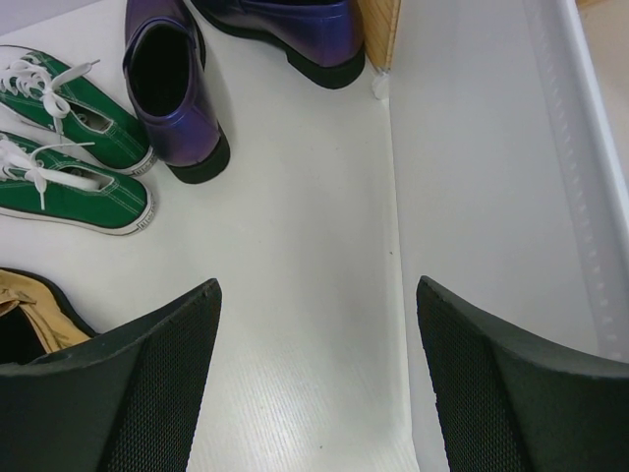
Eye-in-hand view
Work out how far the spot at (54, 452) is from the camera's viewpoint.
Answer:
That's 6.1cm.
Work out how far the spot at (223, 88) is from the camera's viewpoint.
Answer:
That's 48.1cm.
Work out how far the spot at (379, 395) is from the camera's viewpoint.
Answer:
That's 37.0cm.
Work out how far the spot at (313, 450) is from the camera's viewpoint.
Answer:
That's 35.9cm.
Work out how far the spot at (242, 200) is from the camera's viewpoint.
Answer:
That's 43.6cm.
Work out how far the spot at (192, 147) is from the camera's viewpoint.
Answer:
That's 39.0cm.
